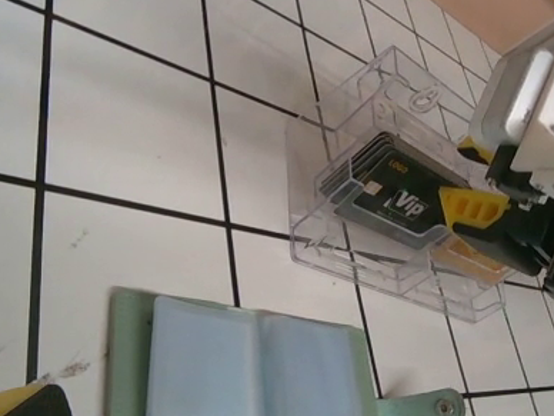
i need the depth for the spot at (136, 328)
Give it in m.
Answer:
0.248 m.
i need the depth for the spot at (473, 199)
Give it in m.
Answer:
0.296 m.
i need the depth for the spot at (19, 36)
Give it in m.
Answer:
0.281 m.
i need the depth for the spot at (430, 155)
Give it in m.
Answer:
0.364 m.
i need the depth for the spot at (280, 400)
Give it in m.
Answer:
0.276 m.
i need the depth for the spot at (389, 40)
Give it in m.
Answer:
0.572 m.
